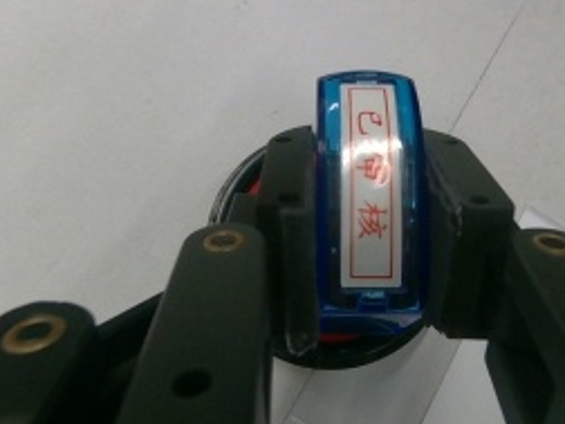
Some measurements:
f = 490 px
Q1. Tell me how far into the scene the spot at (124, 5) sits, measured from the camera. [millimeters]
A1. Looks like 177mm.

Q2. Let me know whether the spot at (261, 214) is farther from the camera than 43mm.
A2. yes

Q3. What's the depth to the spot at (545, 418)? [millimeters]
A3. The spot at (545, 418) sits about 68mm away.

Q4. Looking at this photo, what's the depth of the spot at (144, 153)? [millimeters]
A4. Its depth is about 159mm.

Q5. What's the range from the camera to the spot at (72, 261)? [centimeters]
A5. That's 14.8cm.

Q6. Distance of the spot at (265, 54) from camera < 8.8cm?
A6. no

